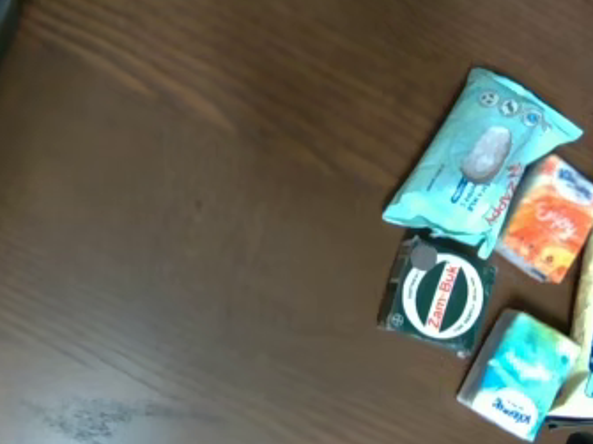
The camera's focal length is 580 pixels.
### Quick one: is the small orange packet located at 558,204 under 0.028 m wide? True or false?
False.

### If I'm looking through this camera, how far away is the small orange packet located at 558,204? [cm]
~38.1 cm.

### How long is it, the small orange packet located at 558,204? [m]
~0.077 m.

